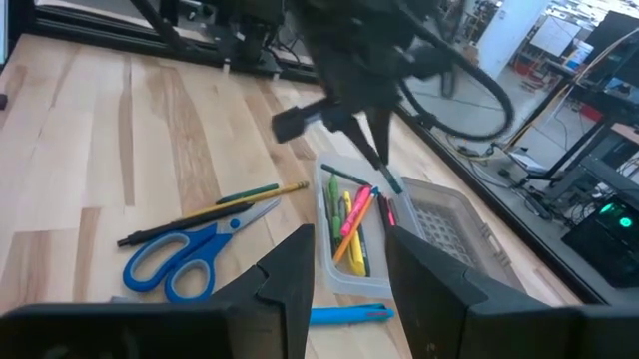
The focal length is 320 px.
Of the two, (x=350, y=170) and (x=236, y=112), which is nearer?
(x=350, y=170)

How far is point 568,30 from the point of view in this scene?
3.834 metres

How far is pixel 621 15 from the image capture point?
2.536 m

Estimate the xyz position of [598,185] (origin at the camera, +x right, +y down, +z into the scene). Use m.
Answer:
(2.369, 0.039, 2.729)

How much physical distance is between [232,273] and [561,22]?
5.107 meters

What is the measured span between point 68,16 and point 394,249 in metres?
0.709

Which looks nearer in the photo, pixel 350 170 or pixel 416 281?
pixel 416 281

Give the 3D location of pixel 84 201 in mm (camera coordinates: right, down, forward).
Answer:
(-229, 20, 311)

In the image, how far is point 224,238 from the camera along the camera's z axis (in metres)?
0.328

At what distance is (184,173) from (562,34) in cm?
499.3

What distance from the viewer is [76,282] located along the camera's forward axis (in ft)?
0.837

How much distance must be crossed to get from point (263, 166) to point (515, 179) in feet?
11.189

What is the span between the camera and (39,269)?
25.2cm

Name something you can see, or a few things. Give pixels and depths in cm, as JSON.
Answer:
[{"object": "open box", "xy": [350, 234], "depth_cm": 38.3}]

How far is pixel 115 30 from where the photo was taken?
0.576m

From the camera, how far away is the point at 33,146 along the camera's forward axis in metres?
0.341

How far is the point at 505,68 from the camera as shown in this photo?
4.580 meters

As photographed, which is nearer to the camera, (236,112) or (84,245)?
(84,245)
